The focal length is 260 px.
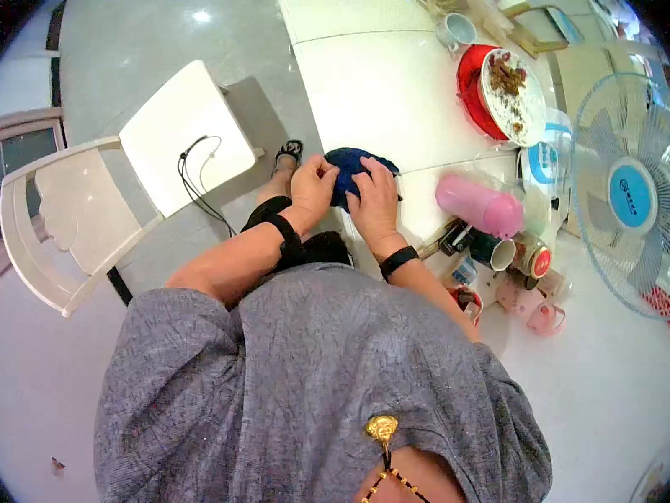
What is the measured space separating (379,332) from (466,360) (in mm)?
98

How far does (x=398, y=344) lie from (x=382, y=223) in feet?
0.828

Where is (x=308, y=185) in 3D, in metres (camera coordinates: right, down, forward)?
(-0.043, -0.107, 0.409)

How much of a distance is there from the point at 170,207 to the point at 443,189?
0.792 meters

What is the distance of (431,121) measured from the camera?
44.6 cm

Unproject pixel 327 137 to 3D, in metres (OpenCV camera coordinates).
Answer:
(-0.014, -0.209, 0.441)

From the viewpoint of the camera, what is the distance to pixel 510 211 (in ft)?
1.068

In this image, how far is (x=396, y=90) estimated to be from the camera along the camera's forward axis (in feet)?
1.390

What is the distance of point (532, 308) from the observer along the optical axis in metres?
0.522

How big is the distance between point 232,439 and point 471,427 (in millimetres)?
181

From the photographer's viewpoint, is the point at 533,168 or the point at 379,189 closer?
the point at 379,189

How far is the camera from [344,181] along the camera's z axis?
0.457 metres

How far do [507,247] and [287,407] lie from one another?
0.578 metres

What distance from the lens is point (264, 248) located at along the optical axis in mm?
347

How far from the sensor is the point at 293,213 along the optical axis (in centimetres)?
39.6

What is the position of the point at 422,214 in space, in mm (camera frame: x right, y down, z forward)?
(183, -80, 520)

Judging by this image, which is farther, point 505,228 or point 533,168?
point 533,168

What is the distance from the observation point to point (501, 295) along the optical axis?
25.78 inches

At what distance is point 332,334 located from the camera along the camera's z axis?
194 millimetres

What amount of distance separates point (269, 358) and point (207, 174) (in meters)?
0.713
